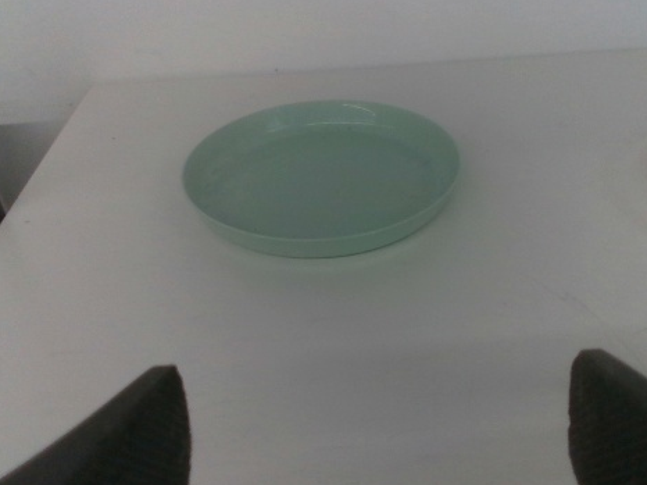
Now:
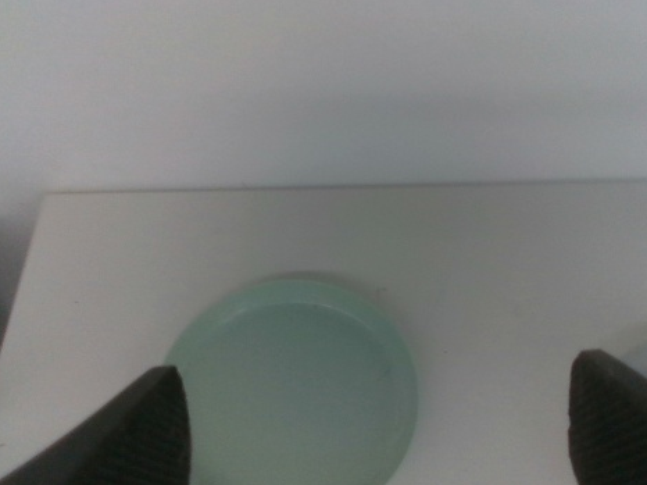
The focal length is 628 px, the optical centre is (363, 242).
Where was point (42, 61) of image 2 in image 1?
out of view
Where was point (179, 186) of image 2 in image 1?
[213, 74]
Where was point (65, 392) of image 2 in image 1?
[94, 189]
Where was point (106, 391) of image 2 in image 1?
[134, 186]
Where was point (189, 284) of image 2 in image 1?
[220, 126]
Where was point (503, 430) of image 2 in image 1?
[548, 189]
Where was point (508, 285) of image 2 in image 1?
[541, 109]
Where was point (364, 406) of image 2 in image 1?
[397, 181]
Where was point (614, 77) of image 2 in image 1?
out of view
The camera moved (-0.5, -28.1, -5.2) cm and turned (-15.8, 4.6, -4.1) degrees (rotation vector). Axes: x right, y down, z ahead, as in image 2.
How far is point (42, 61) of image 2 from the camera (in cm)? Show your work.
Match in image 1: out of view, so can't triangulate
Estimated depth ≈ 47.1 cm
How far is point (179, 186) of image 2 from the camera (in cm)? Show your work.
Match in image 1: (213, 74)
Lens distortion: small
Without the rotation = (213, 74) rotated by (15.8, -4.6, 4.1) degrees = (156, -154)
Shift in y = -154 − 186 = -340 px
Pixels from centre = -154 − 242 = -396 px
Depth = (focal length × move down − pixels from centre × move ahead) ÷ shift = (628 × (-28.1) − (-396) × (-5.2)) ÷ (-340) = (-17646.8 − 2059.2) ÷ (-340) = -19706 ÷ (-340) = 58.0 cm
